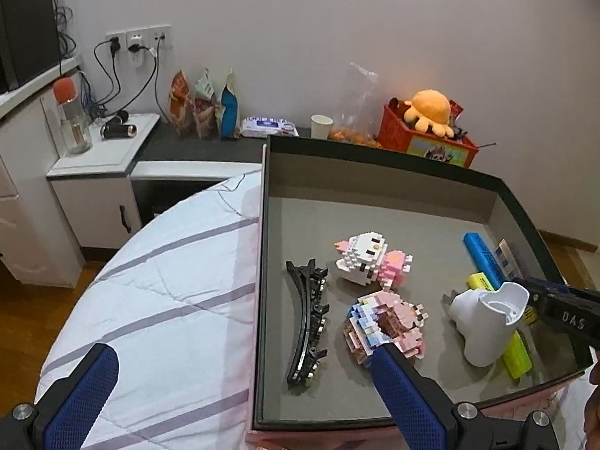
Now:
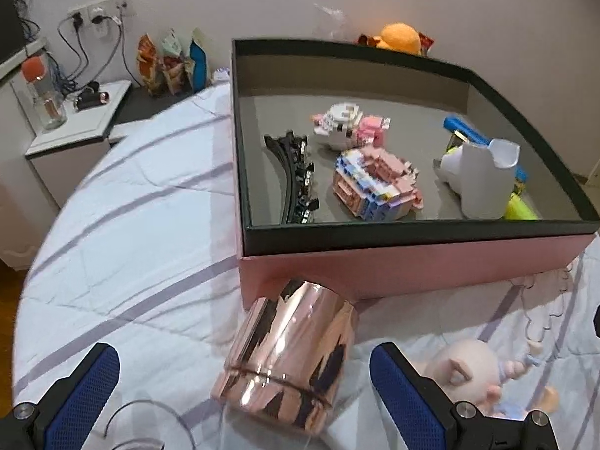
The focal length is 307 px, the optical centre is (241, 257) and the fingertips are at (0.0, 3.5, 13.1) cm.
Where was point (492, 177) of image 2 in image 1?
[498, 336]
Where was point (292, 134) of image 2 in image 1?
[314, 263]
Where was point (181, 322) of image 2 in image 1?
[191, 448]
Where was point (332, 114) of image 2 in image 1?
[357, 250]
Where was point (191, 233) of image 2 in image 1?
[205, 362]
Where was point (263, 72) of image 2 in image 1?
[293, 168]
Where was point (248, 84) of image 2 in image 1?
[278, 180]
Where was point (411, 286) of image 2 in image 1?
[392, 435]
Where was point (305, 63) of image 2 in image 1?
[338, 167]
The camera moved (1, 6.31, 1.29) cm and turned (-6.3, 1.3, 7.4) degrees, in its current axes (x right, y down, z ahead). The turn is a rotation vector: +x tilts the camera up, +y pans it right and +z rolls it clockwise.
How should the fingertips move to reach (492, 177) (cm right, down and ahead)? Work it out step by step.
In image 1: (498, 336)
Lens distortion: too large to triangulate
Depth by eye ≈ 14.0 cm
Right of the camera ≈ 15.8 cm
Down from the camera ≈ -5.0 cm
Offset = (right, down, depth) - fingertips = (15.8, -5.0, 14.0) - (0.0, 3.5, 13.1) = (15.8, -8.5, 0.9) cm
Between the fingers? no
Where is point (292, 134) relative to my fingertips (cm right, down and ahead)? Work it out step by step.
In image 1: (314, 263)
Lens distortion: too large to triangulate
Depth by eye ≈ 20.8 cm
Right of the camera ≈ 3.7 cm
Down from the camera ≈ -8.9 cm
Offset = (right, down, depth) - fingertips = (3.7, -8.9, 20.8) - (0.0, 3.5, 13.1) = (3.7, -12.4, 7.7) cm
Between the fingers? no
